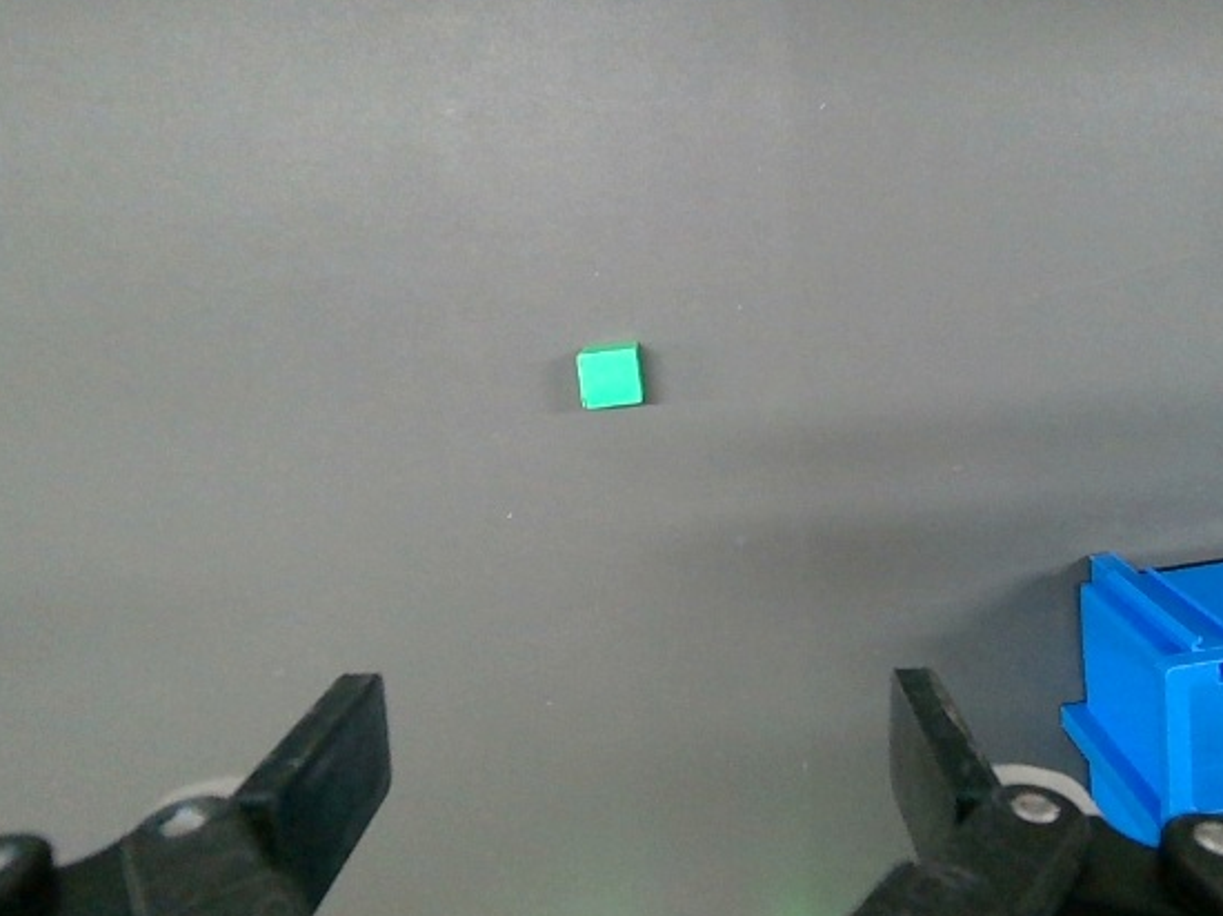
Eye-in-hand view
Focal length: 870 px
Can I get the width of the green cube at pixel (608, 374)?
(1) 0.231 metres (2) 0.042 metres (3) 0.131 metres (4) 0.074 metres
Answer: (2) 0.042 metres
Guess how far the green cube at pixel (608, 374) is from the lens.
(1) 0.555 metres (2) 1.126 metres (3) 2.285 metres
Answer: (1) 0.555 metres
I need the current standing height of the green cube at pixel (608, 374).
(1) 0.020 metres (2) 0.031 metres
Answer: (1) 0.020 metres
